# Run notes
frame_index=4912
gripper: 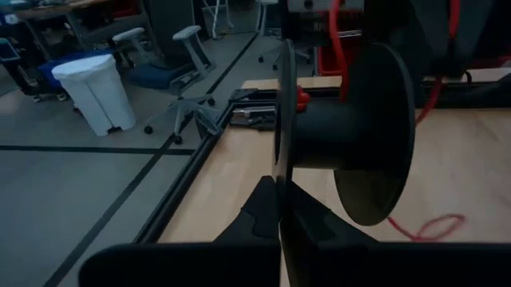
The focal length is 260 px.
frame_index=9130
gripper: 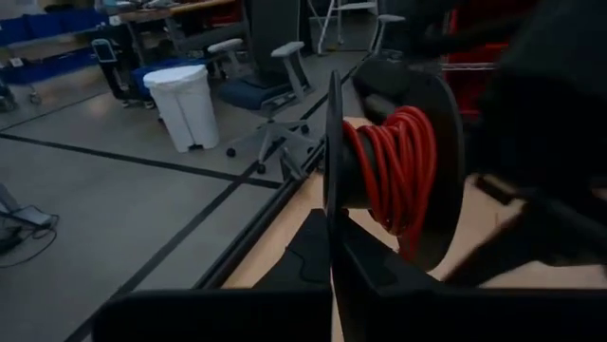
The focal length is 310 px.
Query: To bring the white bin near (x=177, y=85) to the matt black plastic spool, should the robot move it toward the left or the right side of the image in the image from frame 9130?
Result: right
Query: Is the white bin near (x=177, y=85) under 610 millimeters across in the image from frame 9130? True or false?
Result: true
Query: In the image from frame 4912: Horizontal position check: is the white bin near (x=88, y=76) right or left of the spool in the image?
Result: left
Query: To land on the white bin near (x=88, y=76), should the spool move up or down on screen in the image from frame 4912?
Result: up
